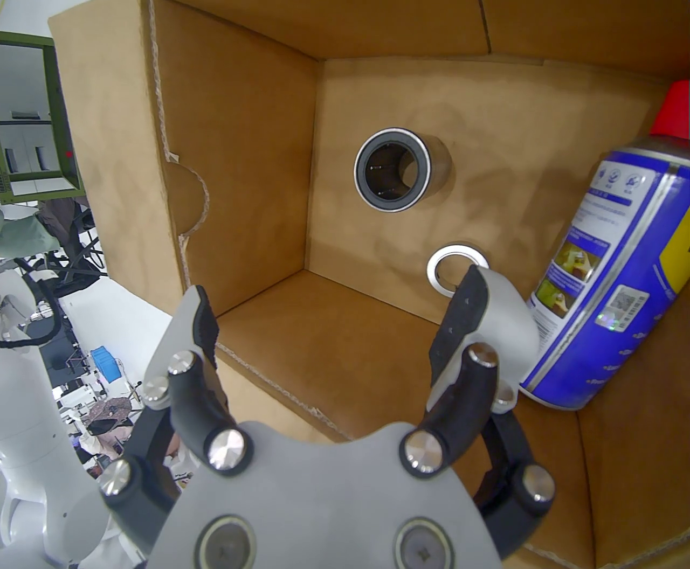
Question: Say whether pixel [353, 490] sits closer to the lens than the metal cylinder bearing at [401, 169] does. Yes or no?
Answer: Yes

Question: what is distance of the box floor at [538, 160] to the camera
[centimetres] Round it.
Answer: I'd estimate 17cm.

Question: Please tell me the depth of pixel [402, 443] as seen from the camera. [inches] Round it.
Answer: Depth: 2in.

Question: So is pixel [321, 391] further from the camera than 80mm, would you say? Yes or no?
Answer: Yes

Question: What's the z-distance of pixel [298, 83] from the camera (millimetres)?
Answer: Approximately 218mm.

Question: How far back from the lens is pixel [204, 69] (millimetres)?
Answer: Estimated at 155mm.

